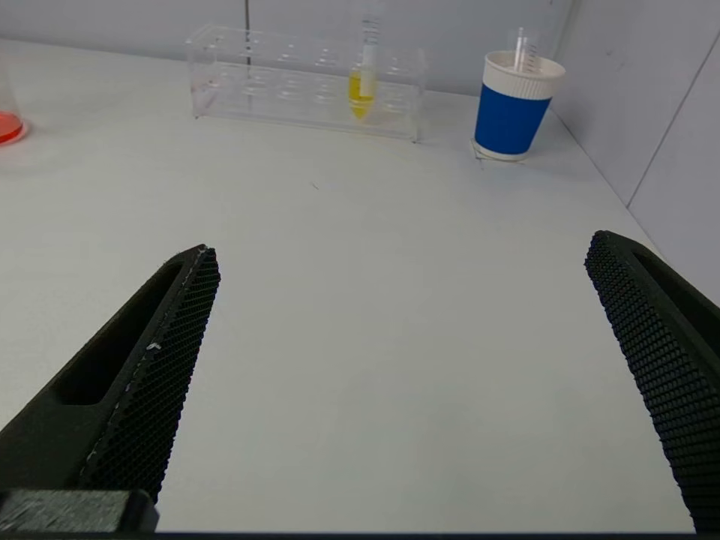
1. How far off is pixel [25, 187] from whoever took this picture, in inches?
It's about 14.8 inches away.
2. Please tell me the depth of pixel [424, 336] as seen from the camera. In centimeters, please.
It's about 29.8 centimeters away.
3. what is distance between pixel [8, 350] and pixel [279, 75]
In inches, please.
Somewhere around 18.7 inches.
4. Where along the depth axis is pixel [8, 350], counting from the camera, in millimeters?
256 millimeters from the camera.
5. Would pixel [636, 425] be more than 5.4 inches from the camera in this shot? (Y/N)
Y
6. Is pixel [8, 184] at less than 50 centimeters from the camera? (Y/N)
Y
